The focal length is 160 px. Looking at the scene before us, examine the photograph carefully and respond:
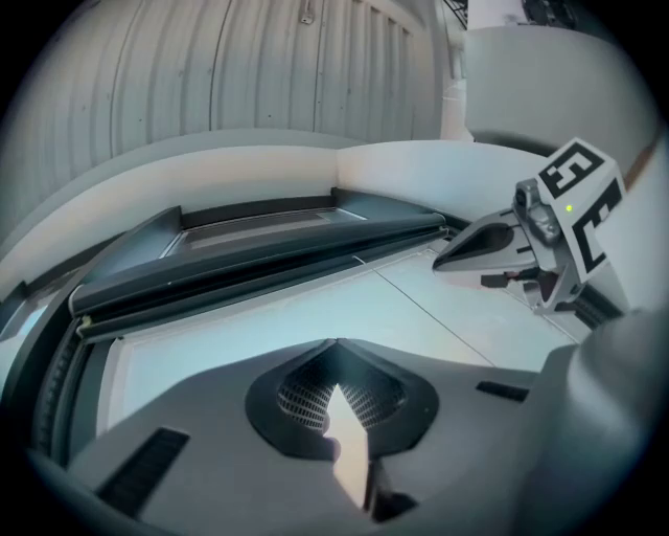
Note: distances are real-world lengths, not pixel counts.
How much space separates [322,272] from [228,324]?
0.526ft

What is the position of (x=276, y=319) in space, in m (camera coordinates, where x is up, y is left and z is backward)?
(-0.080, 0.084, -0.218)

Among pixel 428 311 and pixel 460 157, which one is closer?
pixel 428 311

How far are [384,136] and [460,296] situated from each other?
162.2cm

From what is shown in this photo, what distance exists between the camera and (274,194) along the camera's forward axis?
79.5cm

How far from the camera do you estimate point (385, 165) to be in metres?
0.610

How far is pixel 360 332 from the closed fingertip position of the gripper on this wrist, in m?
0.109

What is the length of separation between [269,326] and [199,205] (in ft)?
2.616

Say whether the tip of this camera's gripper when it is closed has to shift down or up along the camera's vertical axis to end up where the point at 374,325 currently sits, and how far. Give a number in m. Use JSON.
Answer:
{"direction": "down", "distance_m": 0.034}

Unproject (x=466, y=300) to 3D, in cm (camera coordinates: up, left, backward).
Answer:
(-7.2, -26.8, -25.9)

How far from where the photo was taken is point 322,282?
0.915ft

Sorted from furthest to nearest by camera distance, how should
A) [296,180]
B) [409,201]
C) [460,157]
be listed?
[296,180], [409,201], [460,157]

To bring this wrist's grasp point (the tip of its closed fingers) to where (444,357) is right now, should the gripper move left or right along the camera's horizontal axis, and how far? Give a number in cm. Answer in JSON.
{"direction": "right", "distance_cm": 14.0}

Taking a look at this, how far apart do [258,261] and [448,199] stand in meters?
0.579

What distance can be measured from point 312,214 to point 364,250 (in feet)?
2.217

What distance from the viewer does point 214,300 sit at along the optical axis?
0.478 feet

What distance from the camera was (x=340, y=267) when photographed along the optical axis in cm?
21.8

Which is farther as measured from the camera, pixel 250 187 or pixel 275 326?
pixel 250 187

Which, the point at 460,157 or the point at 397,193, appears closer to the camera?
the point at 460,157

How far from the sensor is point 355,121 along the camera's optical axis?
3.432ft

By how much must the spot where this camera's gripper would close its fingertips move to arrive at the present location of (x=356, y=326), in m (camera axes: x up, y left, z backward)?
(-0.034, -0.026, -0.107)

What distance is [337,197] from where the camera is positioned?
0.930 metres

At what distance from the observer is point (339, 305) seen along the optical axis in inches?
9.92

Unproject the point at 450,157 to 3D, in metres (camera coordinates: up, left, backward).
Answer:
(0.345, -0.372, -0.378)

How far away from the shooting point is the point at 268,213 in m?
0.786

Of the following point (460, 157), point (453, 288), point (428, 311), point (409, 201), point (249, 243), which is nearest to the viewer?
point (249, 243)

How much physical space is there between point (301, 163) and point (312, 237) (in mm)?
792
